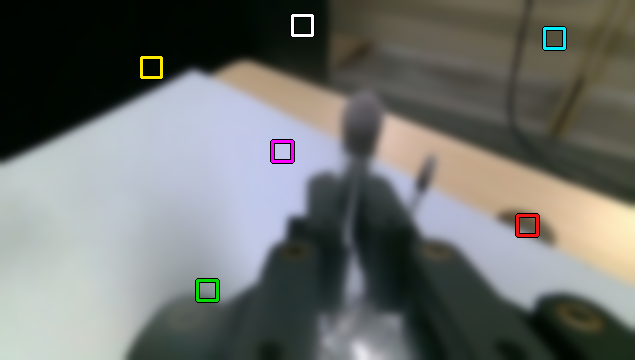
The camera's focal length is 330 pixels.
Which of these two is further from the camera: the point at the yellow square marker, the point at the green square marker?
The point at the yellow square marker
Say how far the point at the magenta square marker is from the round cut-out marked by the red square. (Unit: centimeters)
25.8 cm
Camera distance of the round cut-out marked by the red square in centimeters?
29.7 cm
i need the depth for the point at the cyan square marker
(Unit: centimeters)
108.8 cm
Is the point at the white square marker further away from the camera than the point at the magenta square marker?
Yep
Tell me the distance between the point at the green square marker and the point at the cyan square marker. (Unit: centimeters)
133.7 cm
